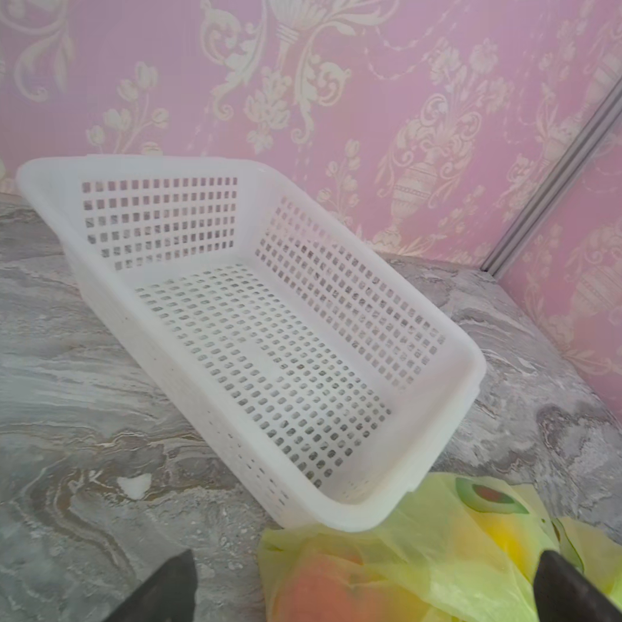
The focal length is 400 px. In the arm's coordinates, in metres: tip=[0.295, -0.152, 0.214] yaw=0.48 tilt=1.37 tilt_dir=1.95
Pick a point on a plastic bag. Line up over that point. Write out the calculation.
Plastic bag: at (402, 619)
Spot straight below the gripper: below the picture
Error right in the picture ≈ 0.073 m
Error up in the picture ≈ 0.032 m
Picture right, in the arm's axes = (cos(yaw), sin(yaw)) = (cos(0.48), sin(0.48)) = (0.887, 0.462)
Picture up, in the arm's axes = (-sin(yaw), cos(yaw)) = (-0.462, 0.887)
Move = error right * picture right + error up * picture up = 0.073 * (0.887, 0.462) + 0.032 * (-0.462, 0.887) = (0.050, 0.062) m
Goal = tip + move = (0.295, -0.152) + (0.050, 0.062) = (0.345, -0.090) m
Distance to move = sqrt(0.050^2 + 0.062^2) = 0.080 m
Lined up before the move (within 0.02 m)? 0.080 >= 0.02, so no
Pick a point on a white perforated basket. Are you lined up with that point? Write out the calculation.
White perforated basket: at (316, 369)
Spot straight below the gripper: below the picture
Error right in the picture ≈ 0.042 m
Error up in the picture ≈ 0.284 m
Picture right, in the arm's axes = (cos(yaw), sin(yaw)) = (cos(0.48), sin(0.48)) = (0.887, 0.462)
Picture up, in the arm's axes = (-sin(yaw), cos(yaw)) = (-0.462, 0.887)
Move = error right * picture right + error up * picture up = 0.042 * (0.887, 0.462) + 0.284 * (-0.462, 0.887) = (-0.094, 0.271) m
Goal = tip + move = (0.295, -0.152) + (-0.094, 0.271) = (0.201, 0.119) m
Distance to move = sqrt((-0.094)^2 + 0.271^2) = 0.287 m
Lined up (within 0.02 m)? 0.287 >= 0.02, so no
